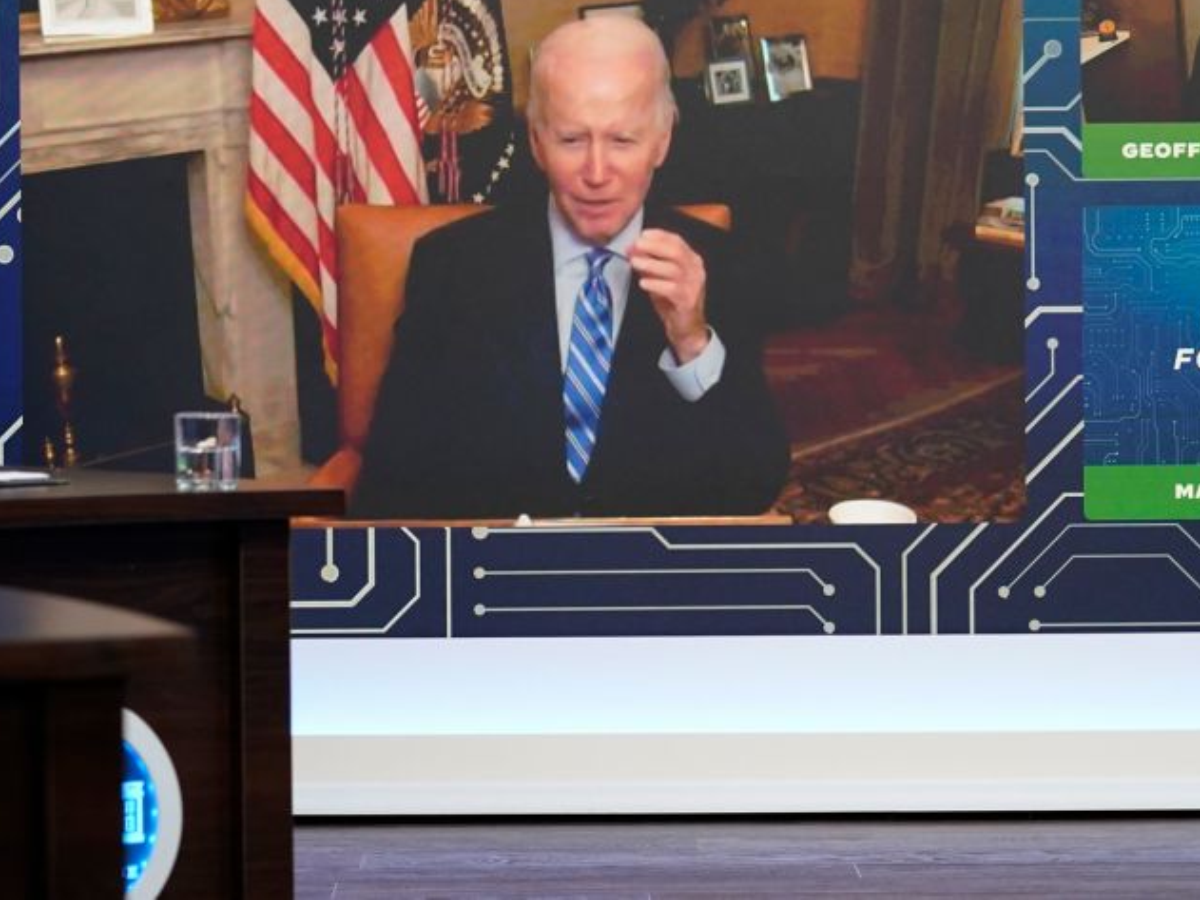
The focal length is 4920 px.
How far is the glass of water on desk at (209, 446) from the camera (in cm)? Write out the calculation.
Edges: (208, 410), (208, 490)
Physical size: about 10.9 cm
Size in pixels = 490 - 410 = 80 px
Distance from the camera = focal length * physical size / size in pixels = 4920 * 10.9 / 80 = 670.4 cm
